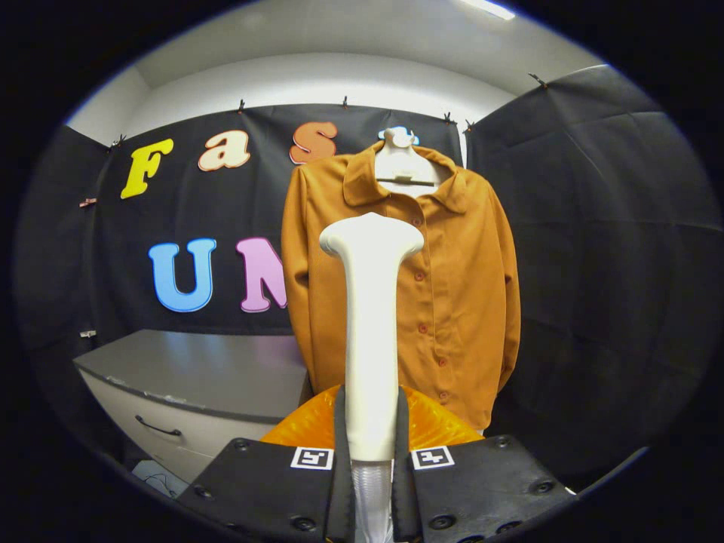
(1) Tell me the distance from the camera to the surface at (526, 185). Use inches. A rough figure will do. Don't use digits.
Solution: thirty-one inches
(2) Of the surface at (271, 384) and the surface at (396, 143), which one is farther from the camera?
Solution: the surface at (396, 143)
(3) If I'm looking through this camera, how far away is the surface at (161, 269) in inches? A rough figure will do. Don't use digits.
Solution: thirty inches
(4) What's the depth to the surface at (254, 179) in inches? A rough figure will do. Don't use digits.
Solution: thirty-five inches
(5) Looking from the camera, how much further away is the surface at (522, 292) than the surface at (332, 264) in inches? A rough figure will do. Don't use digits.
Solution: sixteen inches
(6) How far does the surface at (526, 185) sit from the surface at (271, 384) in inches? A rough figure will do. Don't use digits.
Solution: forty-three inches
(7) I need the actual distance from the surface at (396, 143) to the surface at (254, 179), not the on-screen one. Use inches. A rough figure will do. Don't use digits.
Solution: twenty-seven inches
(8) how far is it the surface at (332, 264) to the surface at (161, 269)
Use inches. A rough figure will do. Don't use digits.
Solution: thirty-three inches
